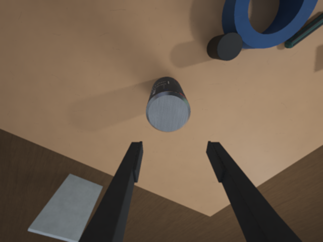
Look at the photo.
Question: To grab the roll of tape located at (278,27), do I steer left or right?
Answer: right

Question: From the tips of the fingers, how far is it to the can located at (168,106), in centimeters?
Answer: 8.5 centimeters

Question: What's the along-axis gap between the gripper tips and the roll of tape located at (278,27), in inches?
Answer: 6.8 inches

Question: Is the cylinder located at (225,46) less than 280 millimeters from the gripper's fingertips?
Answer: yes

